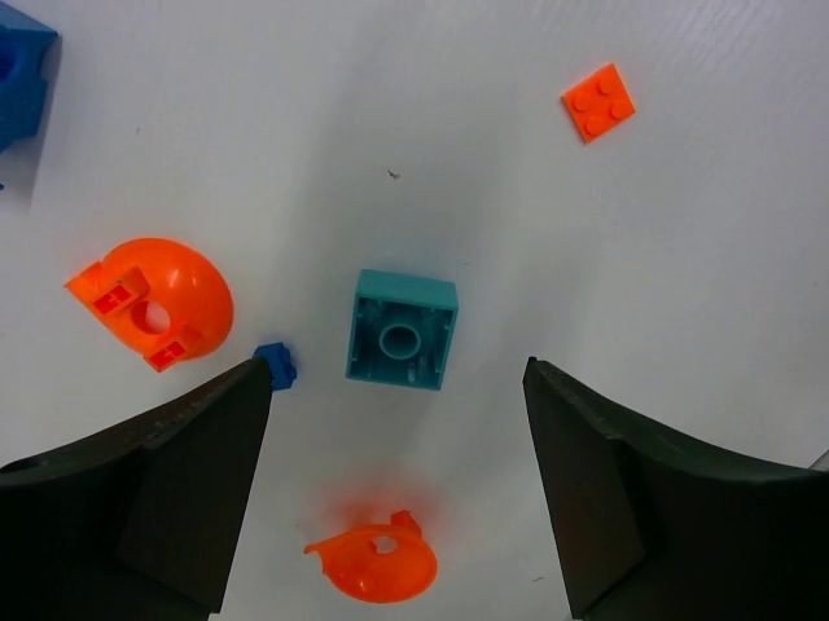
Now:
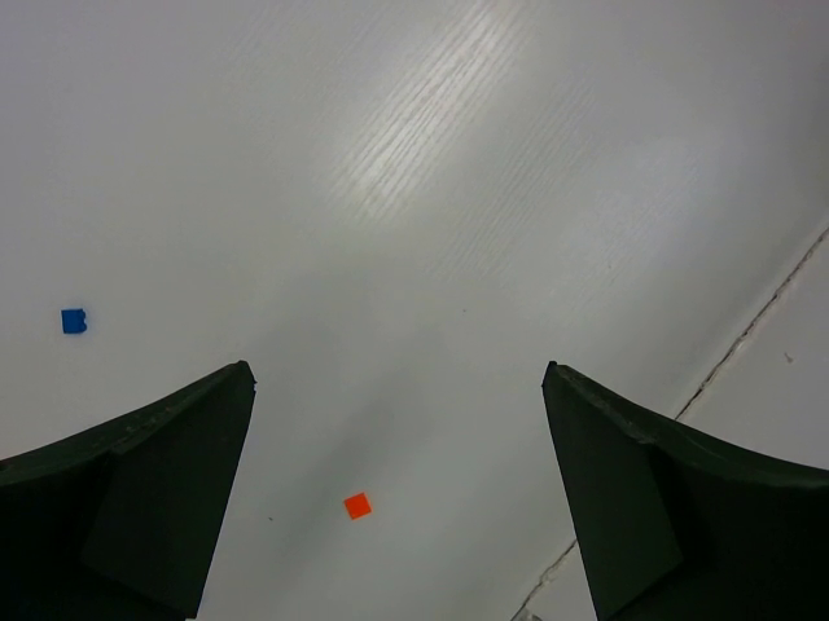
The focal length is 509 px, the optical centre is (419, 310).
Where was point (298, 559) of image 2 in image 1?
[473, 261]
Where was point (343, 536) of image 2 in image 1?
[569, 191]
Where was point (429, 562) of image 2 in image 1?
[776, 227]
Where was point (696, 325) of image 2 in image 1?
out of view
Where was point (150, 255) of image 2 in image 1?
out of view
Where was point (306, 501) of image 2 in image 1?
[468, 112]
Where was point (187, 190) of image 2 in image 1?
out of view
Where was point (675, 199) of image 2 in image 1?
out of view
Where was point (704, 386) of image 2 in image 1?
out of view
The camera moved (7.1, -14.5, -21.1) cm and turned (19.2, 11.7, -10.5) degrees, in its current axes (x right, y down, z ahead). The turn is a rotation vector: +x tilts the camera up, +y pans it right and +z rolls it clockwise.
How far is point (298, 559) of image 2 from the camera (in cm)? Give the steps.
Match in image 1: (473, 261)
Lens distortion: small
Corrected for the turn = (473, 261) rotated by (-19.2, -11.7, 10.5) degrees = (360, 435)
Shift in y = 435 − 559 = -124 px
Pixels from centre = 435 − 310 = 125 px
Depth = (focal length × move down − pixels from centre × move ahead) ÷ shift = (509 × (-14.5) − 125 × (-21.1)) ÷ (-124) = (-7380.5 − (-2637.5)) ÷ (-124) = -4743 ÷ (-124) = 38.2 cm
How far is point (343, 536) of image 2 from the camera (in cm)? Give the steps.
Match in image 1: (569, 191)
Lens distortion: small
Corrected for the turn = (569, 191) rotated by (-19.2, -11.7, 10.5) degrees = (462, 383)
Shift in y = 383 − 536 = -153 px
Pixels from centre = 383 − 310 = 73 px
Depth = (focal length × move down − pixels from centre × move ahead) ÷ shift = (509 × (-14.5) − 73 × (-21.1)) ÷ (-153) = (-7380.5 − (-1540.3)) ÷ (-153) = -5840.2 ÷ (-153) = 38.2 cm
